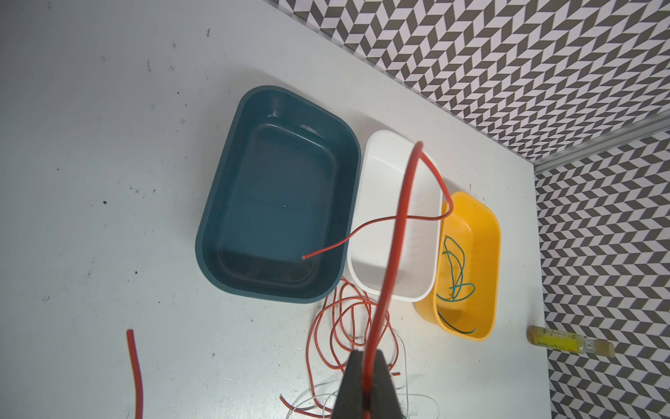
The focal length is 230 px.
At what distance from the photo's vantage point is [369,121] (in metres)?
0.476

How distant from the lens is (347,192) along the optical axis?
352mm

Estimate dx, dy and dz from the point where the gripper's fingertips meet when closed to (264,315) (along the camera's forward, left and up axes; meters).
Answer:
(0.222, 0.122, -0.066)

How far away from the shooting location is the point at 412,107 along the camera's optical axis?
55.1 centimetres

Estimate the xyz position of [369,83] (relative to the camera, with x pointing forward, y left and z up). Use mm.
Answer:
(501, -29, 279)

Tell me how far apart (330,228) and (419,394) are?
0.315 metres

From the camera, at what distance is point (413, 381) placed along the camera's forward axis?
41.3 centimetres

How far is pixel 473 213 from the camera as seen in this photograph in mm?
514

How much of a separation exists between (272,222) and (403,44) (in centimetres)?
41.8

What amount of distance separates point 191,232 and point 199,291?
0.068 meters

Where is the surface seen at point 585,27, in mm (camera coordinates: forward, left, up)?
(407, -397, 321)

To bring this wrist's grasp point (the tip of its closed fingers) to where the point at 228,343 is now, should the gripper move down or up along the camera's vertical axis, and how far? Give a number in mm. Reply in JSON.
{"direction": "down", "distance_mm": 87}

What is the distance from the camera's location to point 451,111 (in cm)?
60.9

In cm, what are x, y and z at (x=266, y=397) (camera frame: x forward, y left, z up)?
(29.9, 11.5, -20.8)

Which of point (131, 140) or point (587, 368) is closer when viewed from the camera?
point (131, 140)

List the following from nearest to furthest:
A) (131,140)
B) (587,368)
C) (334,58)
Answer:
(131,140) → (334,58) → (587,368)

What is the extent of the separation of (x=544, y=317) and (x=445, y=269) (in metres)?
0.404

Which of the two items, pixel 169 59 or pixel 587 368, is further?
pixel 587 368

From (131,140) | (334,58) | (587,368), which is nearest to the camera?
(131,140)

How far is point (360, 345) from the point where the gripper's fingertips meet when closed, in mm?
311

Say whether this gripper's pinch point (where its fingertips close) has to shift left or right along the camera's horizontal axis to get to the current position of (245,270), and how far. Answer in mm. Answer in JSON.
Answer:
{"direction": "left", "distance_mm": 147}

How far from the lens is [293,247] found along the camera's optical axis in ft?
1.155

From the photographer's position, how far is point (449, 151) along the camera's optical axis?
1.923ft

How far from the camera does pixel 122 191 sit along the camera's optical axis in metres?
0.263

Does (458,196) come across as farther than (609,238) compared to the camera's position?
No

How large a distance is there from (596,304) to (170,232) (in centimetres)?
91.6

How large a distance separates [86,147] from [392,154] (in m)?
0.420
